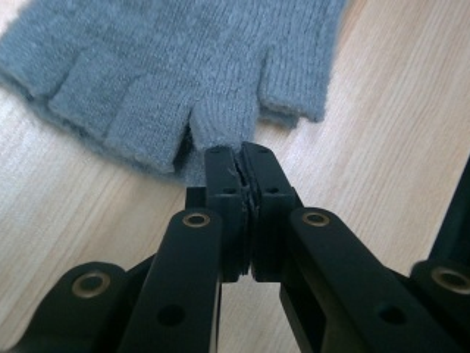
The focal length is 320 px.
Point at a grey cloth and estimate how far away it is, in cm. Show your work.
Pixel: (154, 75)
Opposite edges: (16, 92), (325, 92)
Apparent span = 325 - 16 = 309 px
True span ≈ 11.7 cm
Distance = focal length · true span / apparent span = 320 · 11.7 / 309 = 12.1 cm
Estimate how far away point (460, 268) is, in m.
0.061
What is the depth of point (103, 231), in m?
0.118
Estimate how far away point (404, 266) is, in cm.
14.1
